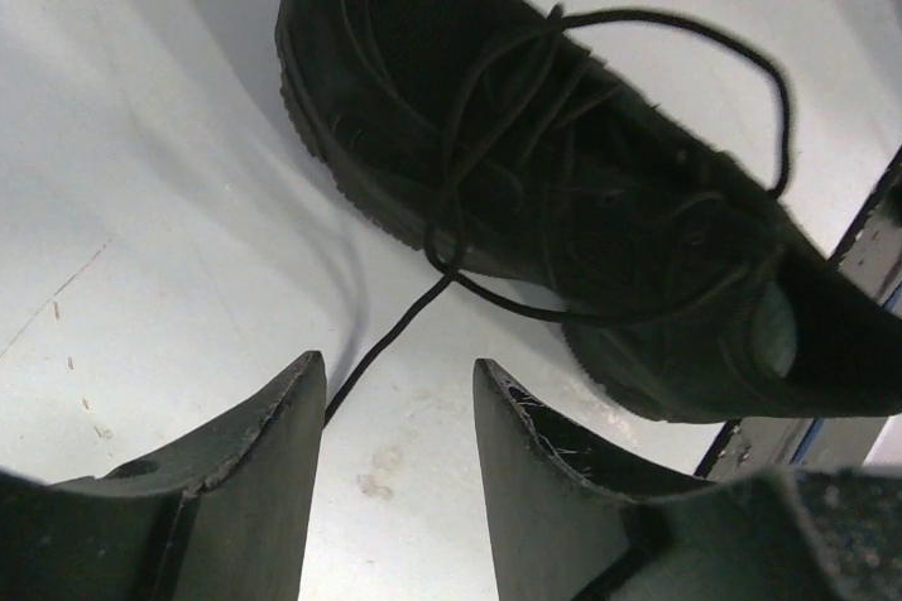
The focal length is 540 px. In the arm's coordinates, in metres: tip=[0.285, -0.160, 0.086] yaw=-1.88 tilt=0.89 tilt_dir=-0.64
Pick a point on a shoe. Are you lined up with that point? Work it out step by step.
Shoe: at (494, 145)
Going straight down, the gripper lands at: (323, 336)
Error right in the picture ≈ 0.040 m
Error up in the picture ≈ 0.066 m
Picture right, in the arm's axes = (cos(yaw), sin(yaw)) = (cos(-1.88), sin(-1.88)) = (-0.304, -0.953)
Picture up, in the arm's axes = (-sin(yaw), cos(yaw)) = (0.953, -0.304)
Move = error right · picture right + error up · picture up = 0.040 · (-0.304, -0.953) + 0.066 · (0.953, -0.304) = (0.051, -0.058) m
Goal = tip + move = (0.285, -0.160) + (0.051, -0.058) = (0.336, -0.218) m
Distance to move = √(0.051² + (-0.058)²) = 0.077 m
Lined up (within 0.02 m)? 0.077 ≥ 0.02, so no
